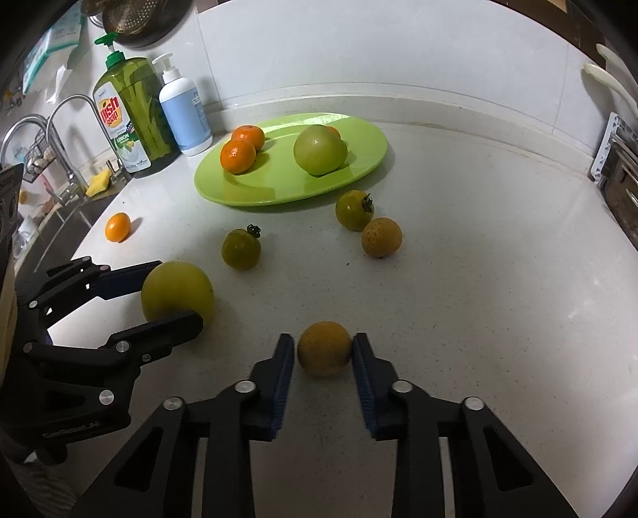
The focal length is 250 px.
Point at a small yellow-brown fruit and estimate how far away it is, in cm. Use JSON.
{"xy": [324, 349], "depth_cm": 11.2}
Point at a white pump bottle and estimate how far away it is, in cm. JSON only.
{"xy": [184, 116], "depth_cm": 26.7}
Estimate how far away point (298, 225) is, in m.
0.197
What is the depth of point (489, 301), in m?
0.139
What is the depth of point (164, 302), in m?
0.117
